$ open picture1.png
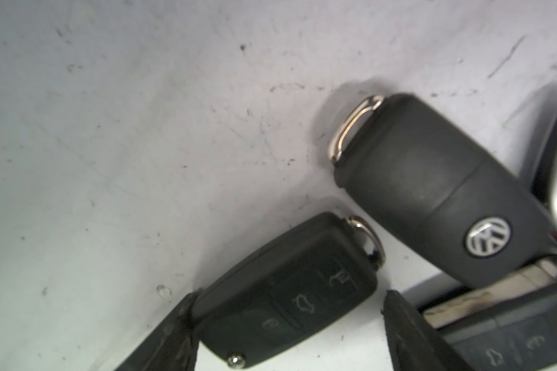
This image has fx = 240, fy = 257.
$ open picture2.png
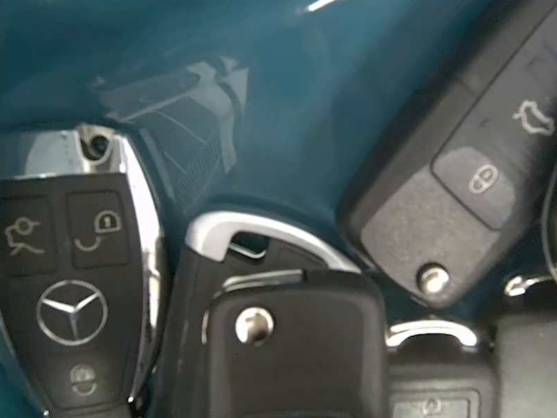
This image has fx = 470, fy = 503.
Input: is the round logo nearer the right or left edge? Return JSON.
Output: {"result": "left"}
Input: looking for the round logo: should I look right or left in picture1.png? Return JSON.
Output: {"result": "right"}
